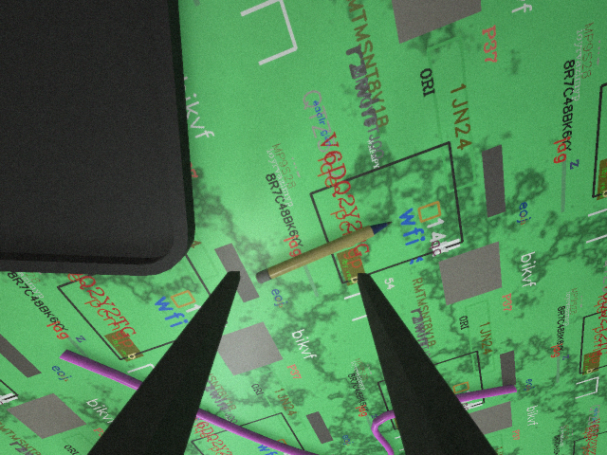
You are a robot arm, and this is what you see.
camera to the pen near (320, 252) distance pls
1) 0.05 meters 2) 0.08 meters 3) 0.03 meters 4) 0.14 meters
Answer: 4) 0.14 meters
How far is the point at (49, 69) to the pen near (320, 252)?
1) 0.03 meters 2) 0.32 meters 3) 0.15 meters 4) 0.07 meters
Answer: 3) 0.15 meters
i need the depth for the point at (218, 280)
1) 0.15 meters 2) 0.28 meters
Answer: 1) 0.15 meters
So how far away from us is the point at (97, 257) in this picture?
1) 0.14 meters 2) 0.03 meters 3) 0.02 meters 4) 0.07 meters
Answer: 1) 0.14 meters
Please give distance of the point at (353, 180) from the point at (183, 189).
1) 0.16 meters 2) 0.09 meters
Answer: 2) 0.09 meters
